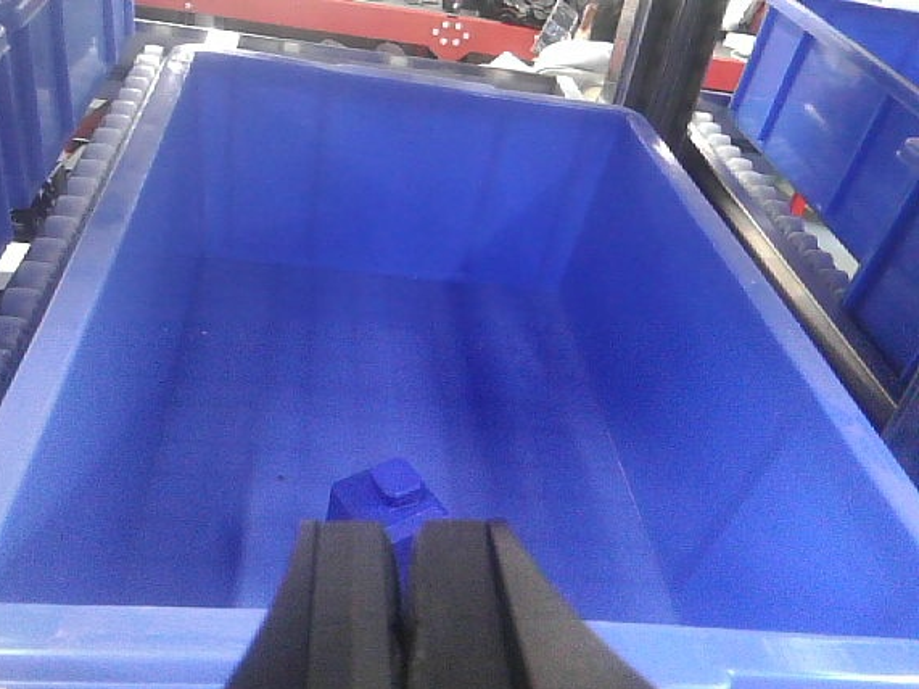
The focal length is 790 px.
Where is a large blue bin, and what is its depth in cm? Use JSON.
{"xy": [313, 290], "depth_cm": 65.6}
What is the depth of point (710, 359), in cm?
45.3
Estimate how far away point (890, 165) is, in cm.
68.2
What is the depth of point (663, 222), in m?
0.53
